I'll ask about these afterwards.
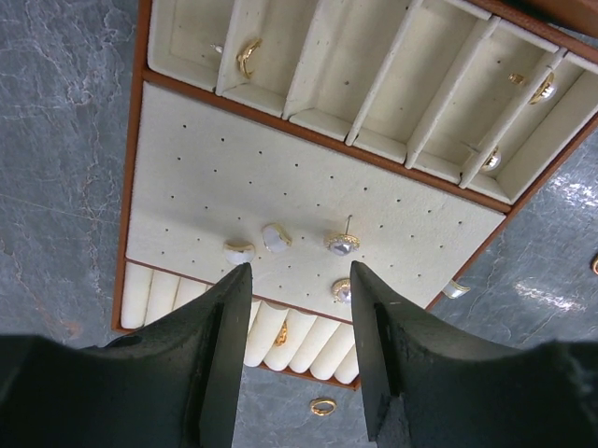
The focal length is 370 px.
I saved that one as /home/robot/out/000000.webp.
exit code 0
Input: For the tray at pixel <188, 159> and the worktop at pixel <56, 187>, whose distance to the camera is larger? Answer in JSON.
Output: {"estimate": "worktop"}
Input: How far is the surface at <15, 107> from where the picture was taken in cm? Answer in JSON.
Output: {"estimate_cm": 15.6}
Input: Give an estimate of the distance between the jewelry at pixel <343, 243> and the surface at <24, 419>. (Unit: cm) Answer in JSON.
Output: {"estimate_cm": 13.3}
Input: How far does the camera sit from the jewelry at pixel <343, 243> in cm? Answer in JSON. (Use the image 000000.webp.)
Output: {"estimate_cm": 16.0}
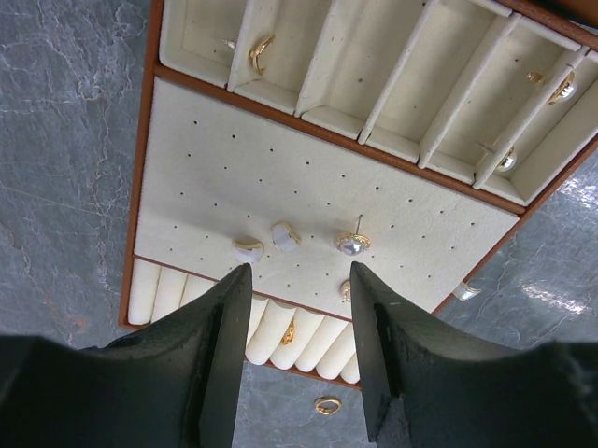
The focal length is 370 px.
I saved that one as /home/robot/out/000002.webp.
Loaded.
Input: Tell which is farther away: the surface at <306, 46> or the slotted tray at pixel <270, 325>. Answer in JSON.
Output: {"estimate": "slotted tray at pixel <270, 325>"}
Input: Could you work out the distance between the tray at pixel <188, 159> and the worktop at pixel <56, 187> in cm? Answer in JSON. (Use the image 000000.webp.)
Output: {"estimate_cm": 8.6}
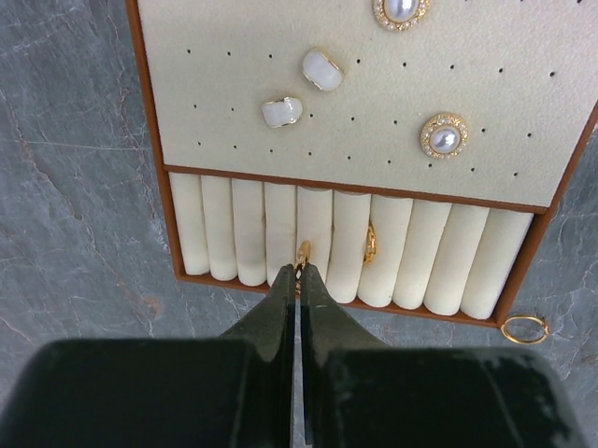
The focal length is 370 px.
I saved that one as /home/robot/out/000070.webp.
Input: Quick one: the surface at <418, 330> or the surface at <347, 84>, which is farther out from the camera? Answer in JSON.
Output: {"estimate": "surface at <418, 330>"}
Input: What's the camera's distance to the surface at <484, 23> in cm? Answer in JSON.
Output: {"estimate_cm": 10.5}
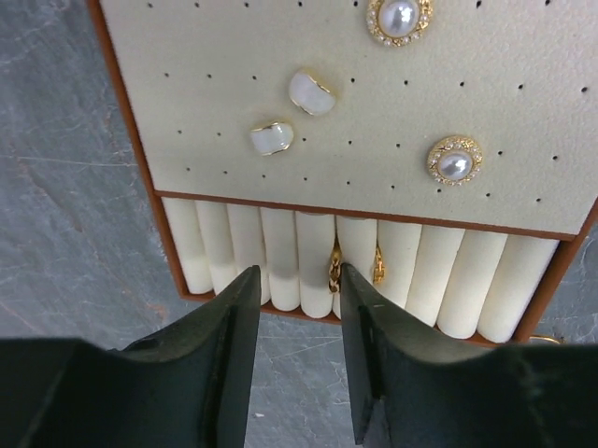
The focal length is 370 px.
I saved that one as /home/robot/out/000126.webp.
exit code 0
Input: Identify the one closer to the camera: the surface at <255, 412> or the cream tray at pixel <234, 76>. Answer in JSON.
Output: {"estimate": "cream tray at pixel <234, 76>"}
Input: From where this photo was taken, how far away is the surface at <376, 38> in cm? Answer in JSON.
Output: {"estimate_cm": 9.4}
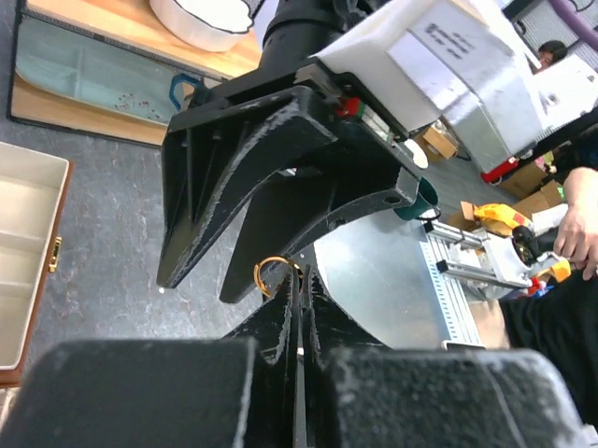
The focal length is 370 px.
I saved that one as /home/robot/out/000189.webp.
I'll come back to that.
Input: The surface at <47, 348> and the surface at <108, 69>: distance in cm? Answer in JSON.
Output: {"estimate_cm": 39.8}
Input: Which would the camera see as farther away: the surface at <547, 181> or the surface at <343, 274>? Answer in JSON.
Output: {"estimate": "surface at <547, 181>"}
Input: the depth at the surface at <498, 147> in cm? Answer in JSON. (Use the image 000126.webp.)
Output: {"estimate_cm": 10.4}
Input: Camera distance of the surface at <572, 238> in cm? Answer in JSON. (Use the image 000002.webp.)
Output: {"estimate_cm": 18.0}
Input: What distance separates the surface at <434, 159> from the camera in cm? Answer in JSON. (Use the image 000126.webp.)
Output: {"estimate_cm": 10.8}
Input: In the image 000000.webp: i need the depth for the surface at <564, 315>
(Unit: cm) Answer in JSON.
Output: {"estimate_cm": 22.0}
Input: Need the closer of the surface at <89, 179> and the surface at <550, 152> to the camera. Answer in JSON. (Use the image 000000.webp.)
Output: {"estimate": "surface at <550, 152>"}
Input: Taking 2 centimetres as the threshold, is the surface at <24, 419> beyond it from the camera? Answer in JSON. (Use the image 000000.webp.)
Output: {"estimate": true}
